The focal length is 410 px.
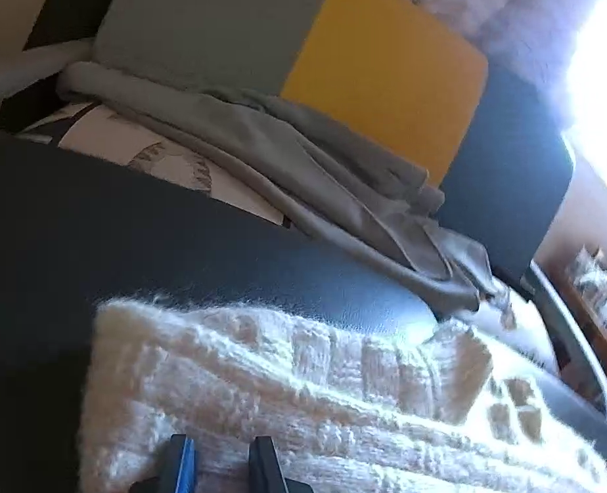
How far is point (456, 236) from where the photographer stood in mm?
771

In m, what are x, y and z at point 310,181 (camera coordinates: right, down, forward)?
(0.012, -0.095, 0.589)

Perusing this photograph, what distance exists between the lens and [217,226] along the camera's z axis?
263mm

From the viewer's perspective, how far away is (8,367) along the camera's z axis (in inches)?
4.40

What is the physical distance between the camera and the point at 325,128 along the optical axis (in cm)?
70.1

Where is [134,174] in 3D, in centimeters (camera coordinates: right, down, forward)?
(-11.6, -5.5, 26.9)

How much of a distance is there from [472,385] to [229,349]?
0.459 ft

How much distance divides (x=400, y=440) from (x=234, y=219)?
0.186 meters

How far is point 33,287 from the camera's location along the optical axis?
14.7 centimetres

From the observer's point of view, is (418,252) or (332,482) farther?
(418,252)

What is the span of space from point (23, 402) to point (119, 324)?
4.6 centimetres

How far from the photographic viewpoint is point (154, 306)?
17.5 cm

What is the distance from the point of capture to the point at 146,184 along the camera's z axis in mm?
265

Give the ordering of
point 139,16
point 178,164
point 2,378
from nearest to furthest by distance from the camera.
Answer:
1. point 2,378
2. point 178,164
3. point 139,16

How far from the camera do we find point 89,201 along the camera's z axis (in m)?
0.218

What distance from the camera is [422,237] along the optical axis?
0.702 metres

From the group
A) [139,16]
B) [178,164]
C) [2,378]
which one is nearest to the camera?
[2,378]

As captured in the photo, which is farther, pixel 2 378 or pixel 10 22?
pixel 10 22

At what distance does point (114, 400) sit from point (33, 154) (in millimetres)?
216

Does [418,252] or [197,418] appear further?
[418,252]

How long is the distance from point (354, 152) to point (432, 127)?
0.758 feet

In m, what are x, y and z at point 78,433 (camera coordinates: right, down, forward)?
(-0.074, 0.060, 0.108)

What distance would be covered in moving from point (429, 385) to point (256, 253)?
5.27 inches
